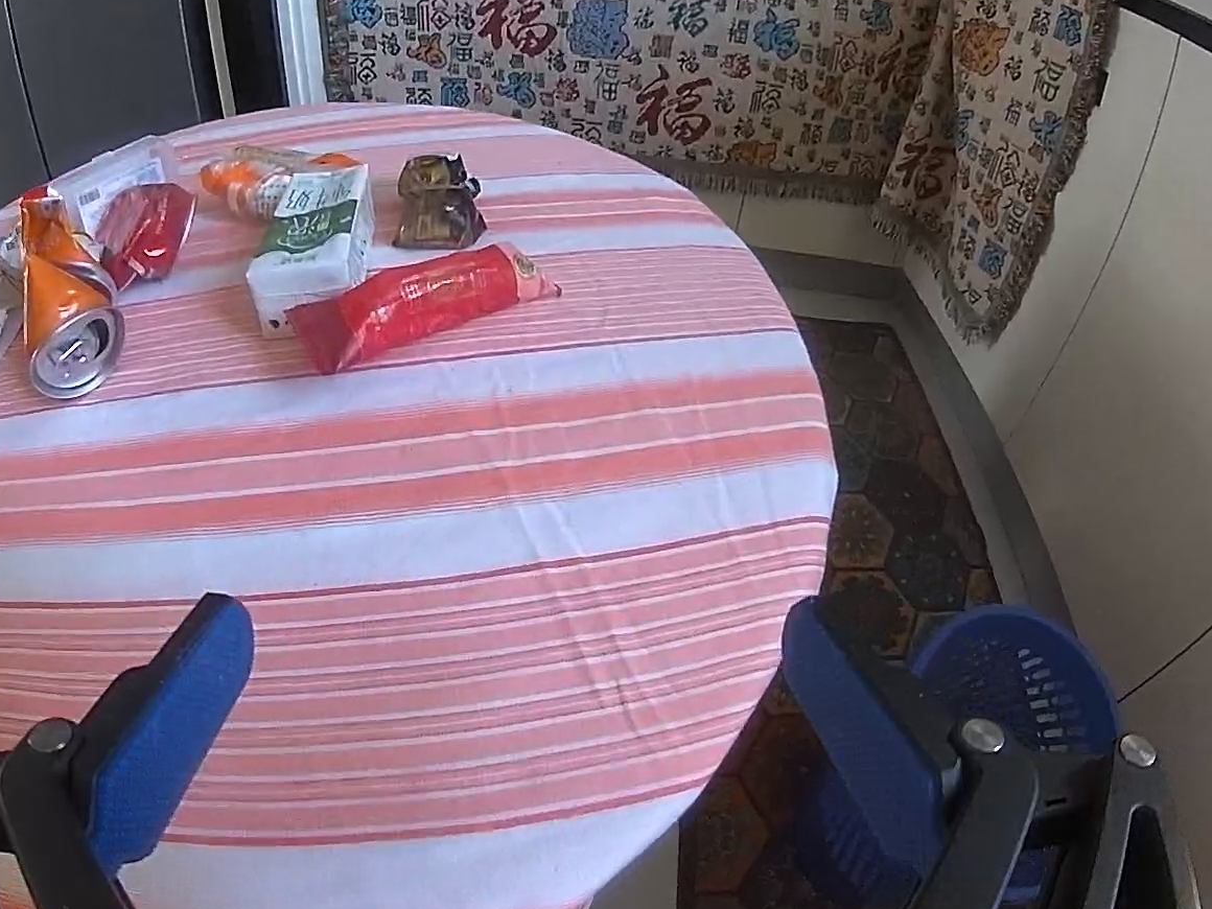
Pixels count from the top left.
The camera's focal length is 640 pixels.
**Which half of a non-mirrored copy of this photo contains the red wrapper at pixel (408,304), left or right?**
left

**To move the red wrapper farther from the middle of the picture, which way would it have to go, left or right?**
left

